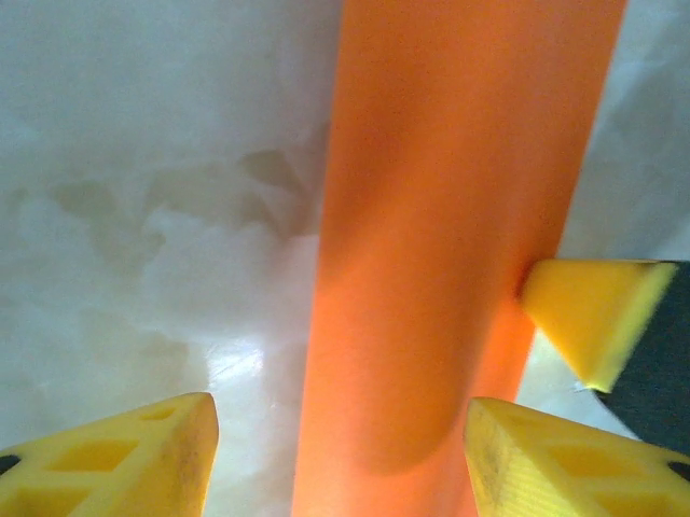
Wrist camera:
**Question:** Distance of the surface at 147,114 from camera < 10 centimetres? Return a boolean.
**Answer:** true

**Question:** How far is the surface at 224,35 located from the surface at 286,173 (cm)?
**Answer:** 3.0 centimetres

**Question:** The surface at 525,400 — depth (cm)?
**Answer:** 15.0 centimetres

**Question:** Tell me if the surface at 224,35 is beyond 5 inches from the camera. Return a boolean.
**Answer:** false

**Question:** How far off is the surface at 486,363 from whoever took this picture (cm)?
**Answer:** 13.4 centimetres

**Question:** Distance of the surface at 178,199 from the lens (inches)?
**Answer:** 3.5 inches

